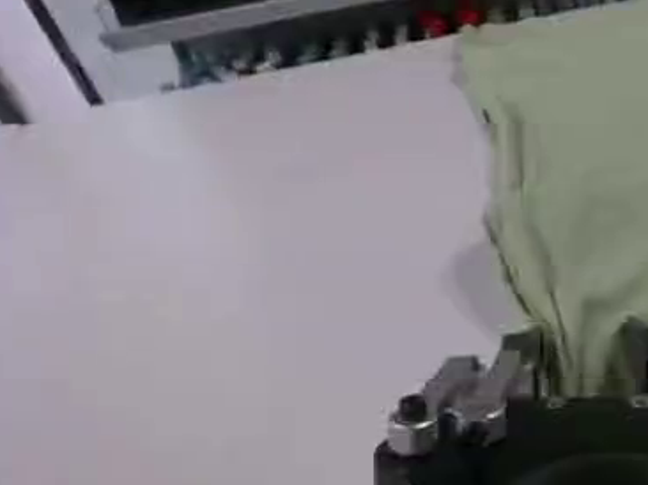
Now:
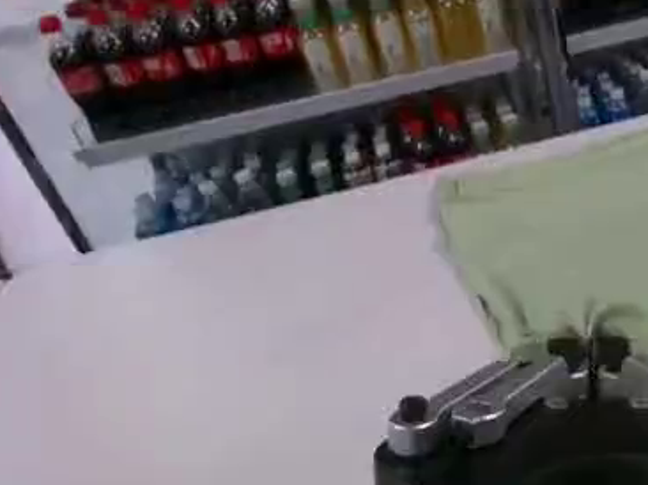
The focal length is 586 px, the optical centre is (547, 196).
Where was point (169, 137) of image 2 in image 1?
[190, 24]
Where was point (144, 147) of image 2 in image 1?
[167, 34]
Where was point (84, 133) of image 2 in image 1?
[108, 17]
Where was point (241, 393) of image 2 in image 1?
[242, 224]
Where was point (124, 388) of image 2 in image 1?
[135, 217]
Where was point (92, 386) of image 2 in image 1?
[106, 215]
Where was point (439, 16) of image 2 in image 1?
out of view
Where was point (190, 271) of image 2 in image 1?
[200, 125]
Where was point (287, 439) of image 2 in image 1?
[282, 261]
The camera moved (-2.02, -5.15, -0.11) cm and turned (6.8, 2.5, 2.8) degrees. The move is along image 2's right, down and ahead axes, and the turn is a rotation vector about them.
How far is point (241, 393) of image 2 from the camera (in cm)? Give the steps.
In image 1: (242, 224)
Lens distortion: small
Without the rotation = (242, 224) rotated by (-6.8, -2.5, -2.8) degrees = (207, 312)
Disparity in y = 312 - 393 = -81 px
Pixels from centre = 312 - 196 = 116 px
Depth = (focal length × move down - pixels from centre × move ahead) / disparity = (586 × (-5.15) - 116 × (-0.11)) / (-81) = (-3017.9 - (-12.76)) / (-81) = -3005.14 / (-81) = 37.1 cm
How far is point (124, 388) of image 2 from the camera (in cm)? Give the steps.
In image 1: (135, 217)
Lens distortion: small
Without the rotation = (135, 217) rotated by (-6.8, -2.5, -2.8) degrees = (93, 311)
Disparity in y = 311 - 388 = -77 px
Pixels from centre = 311 - 196 = 115 px
Depth = (focal length × move down - pixels from centre × move ahead) / disparity = (586 × (-5.15) - 115 × (-0.11)) / (-77) = (-3017.9 - (-12.65)) / (-77) = -3005.25 / (-77) = 39.0 cm
